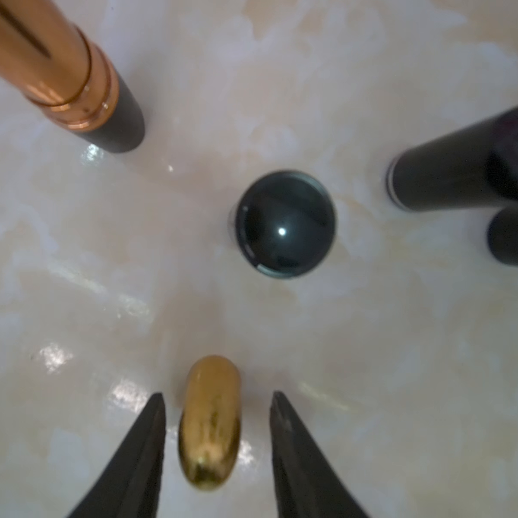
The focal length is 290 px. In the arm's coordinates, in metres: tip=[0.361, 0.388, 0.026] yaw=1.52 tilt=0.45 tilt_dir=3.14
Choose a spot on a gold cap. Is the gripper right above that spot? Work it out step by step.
Gold cap: pixel (209, 431)
Where the gripper would land: (218, 413)
Offset right in the picture ~ -0.002 m
Offset up in the picture ~ 0.007 m, after correcting for the viewing angle (in raw pixels, the point is below the landing spot)
Picture right, in the arm's axes = (cos(yaw), sin(yaw)) = (cos(1.52), sin(1.52)) = (0.051, 0.999)
Picture up, in the arm's axes = (-sin(yaw), cos(yaw)) = (-0.999, 0.051)
Move = offset right * picture right + offset up * picture up = -0.002 * (0.051, 0.999) + 0.007 * (-0.999, 0.051) = (-0.007, -0.002) m
New position = tip + move = (0.361, 0.388) + (-0.007, -0.002) = (0.354, 0.386) m
Distance to move = sqrt((-0.007)**2 + (-0.002)**2) = 0.007 m
Lined up (within 0.02 m)? 0.007 < 0.02, so yes
